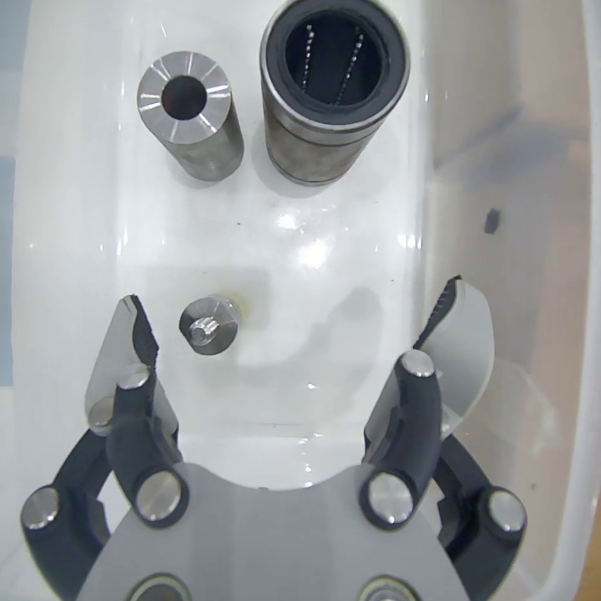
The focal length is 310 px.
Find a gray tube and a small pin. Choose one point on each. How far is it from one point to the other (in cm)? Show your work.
Gray tube: pixel (189, 117), depth ≈ 12.8 cm
Small pin: pixel (207, 329), depth ≈ 12.2 cm
Gap in the image plane ≈ 8.9 cm
Depth gap = 12.8 − 12.2 = 0.6 cm
Straight-line distance = √(gap in the image plane² + depth gap²) = √(8.9² + 0.6²) = 8.9 cm
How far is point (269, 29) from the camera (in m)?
0.101
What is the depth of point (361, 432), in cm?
18.4
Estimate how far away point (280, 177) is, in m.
0.173
